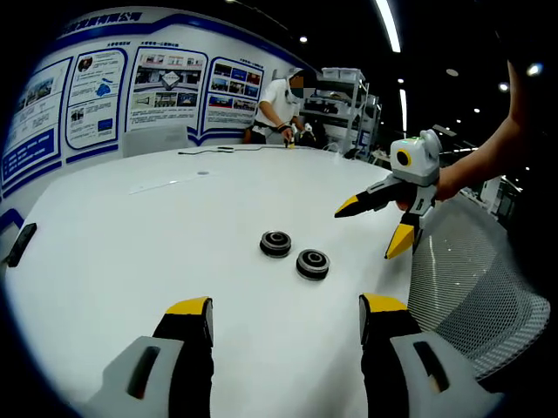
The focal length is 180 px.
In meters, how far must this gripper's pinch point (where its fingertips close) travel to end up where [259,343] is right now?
0.065

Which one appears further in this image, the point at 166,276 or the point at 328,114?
the point at 328,114

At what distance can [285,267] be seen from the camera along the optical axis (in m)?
0.233

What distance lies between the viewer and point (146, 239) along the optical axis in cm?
22.6

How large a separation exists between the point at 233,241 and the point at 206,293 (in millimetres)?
101

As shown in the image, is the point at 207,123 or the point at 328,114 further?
the point at 328,114

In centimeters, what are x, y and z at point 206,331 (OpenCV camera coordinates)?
(-4.0, 6.1, 7.5)

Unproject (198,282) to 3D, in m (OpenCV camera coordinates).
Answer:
(-0.097, 0.078, 0.184)

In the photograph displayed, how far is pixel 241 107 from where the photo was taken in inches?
92.13

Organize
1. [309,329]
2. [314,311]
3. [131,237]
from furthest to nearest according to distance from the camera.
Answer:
[131,237], [314,311], [309,329]

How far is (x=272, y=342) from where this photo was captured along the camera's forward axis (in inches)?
5.43

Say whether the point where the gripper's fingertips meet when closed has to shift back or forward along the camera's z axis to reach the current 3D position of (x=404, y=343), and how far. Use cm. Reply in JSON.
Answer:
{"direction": "back", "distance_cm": 6.6}

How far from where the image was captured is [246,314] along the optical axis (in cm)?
16.1

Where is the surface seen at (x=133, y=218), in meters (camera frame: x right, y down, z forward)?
(-0.281, 0.008, 0.263)

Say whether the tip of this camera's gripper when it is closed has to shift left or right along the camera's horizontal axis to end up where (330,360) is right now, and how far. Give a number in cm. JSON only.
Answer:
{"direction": "right", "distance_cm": 3.8}

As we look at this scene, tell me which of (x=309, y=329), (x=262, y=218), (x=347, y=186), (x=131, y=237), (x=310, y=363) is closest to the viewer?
(x=310, y=363)

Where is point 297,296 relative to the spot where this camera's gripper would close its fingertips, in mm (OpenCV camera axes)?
(13, 34, 77)

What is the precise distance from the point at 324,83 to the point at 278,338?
2.939 meters

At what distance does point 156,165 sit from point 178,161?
0.329ft

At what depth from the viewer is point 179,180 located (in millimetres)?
459

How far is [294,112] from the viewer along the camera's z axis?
65.19 inches

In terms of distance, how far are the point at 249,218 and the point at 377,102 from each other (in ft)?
11.964

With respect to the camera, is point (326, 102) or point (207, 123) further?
point (326, 102)

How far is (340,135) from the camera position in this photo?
102.15 inches

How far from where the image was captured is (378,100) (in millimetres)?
2796

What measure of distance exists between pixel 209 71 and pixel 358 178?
222.4 cm

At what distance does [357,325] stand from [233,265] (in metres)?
0.165
